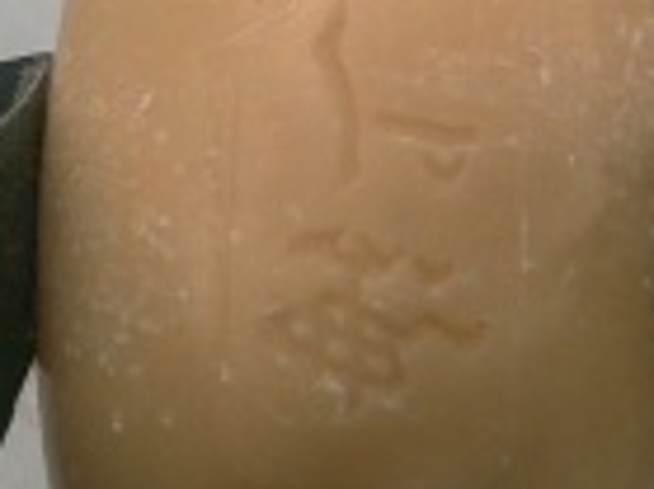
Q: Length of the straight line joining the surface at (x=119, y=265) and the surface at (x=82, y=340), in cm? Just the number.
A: 0.8
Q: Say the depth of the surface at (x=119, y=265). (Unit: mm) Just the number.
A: 84
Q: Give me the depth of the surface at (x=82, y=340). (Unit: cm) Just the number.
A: 8.7
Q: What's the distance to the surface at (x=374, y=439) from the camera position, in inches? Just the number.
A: 3.2
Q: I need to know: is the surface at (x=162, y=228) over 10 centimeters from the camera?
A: no
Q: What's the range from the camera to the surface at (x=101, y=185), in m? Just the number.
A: 0.085
